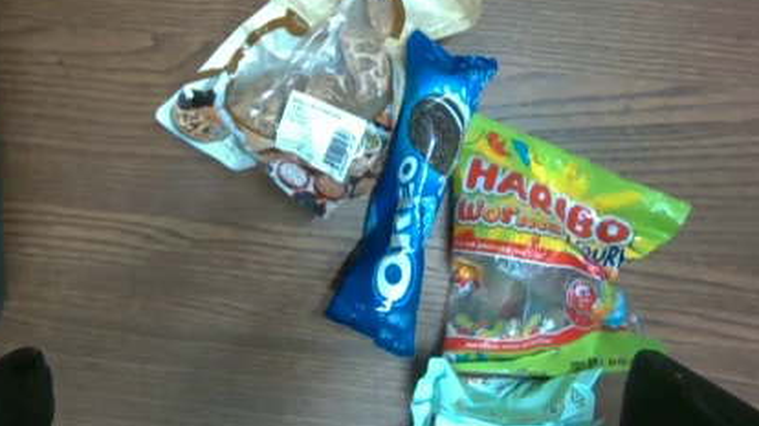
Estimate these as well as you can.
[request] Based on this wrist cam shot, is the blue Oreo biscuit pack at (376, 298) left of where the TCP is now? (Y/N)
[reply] N
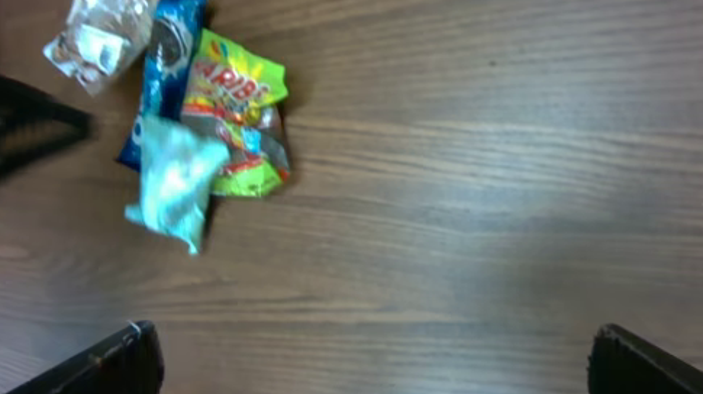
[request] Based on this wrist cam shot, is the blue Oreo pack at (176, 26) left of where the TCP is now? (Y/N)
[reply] Y
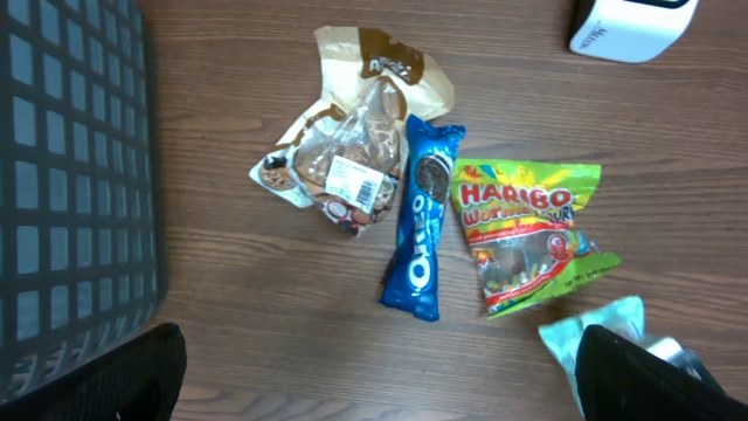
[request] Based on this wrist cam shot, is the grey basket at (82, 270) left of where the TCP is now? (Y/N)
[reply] Y
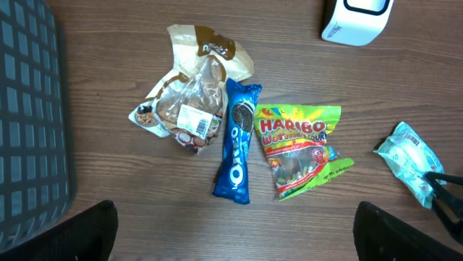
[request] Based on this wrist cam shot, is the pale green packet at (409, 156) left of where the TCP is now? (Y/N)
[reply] N
